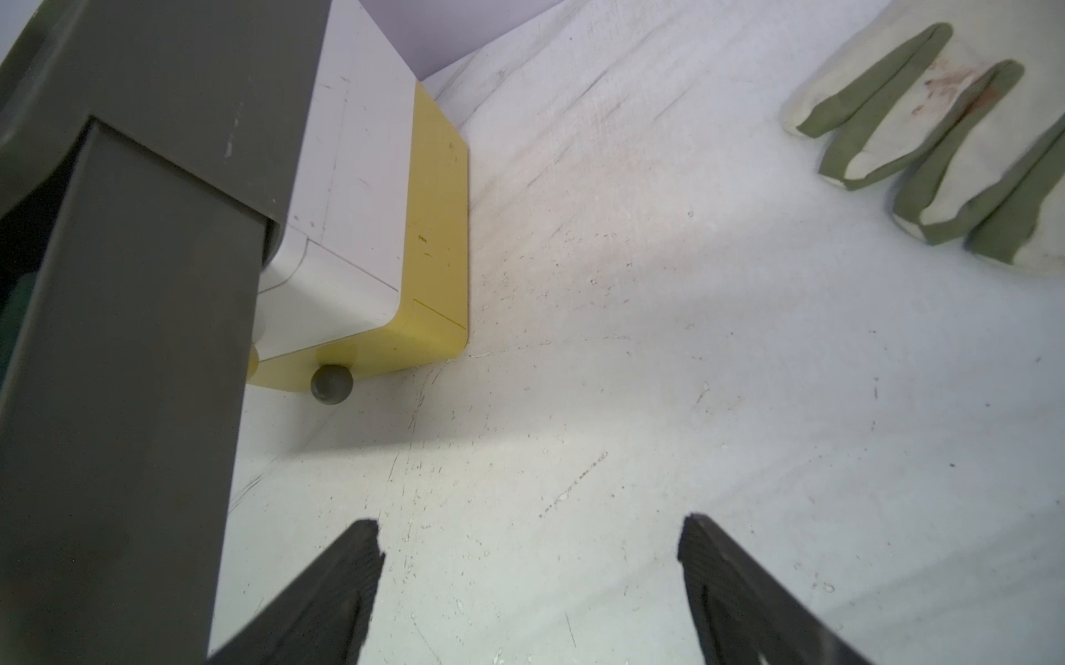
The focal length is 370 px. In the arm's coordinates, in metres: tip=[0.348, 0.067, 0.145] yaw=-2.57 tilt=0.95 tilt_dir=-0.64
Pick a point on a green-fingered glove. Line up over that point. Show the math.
Green-fingered glove: pixel (941, 93)
Where the gripper would land: (632, 515)
Offset right in the picture ≈ 0.180 m
Offset up in the picture ≈ 0.189 m
Picture right, in the arm's axes = (cos(yaw), sin(yaw)) = (cos(-2.57), sin(-2.57)) = (-0.841, -0.541)
Picture up, in the arm's axes = (-sin(yaw), cos(yaw)) = (0.541, -0.841)
Move = offset right × picture right + offset up × picture up = 0.180 × (-0.841, -0.541) + 0.189 × (0.541, -0.841) = (-0.049, -0.256) m
Target = tip + move = (0.348, 0.067) + (-0.049, -0.256) = (0.299, -0.189) m
Distance to move = √((-0.049)² + (-0.256)²) = 0.261 m
Lined up before moving (within 0.02 m)? 0.261 ≥ 0.02, so no
